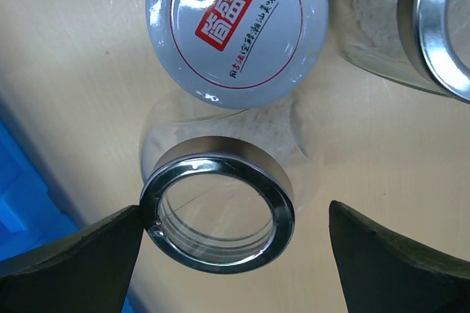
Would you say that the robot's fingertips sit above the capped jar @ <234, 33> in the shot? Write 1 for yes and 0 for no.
0
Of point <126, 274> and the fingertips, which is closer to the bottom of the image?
point <126, 274>
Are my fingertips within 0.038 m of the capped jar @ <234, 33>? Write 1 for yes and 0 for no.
0
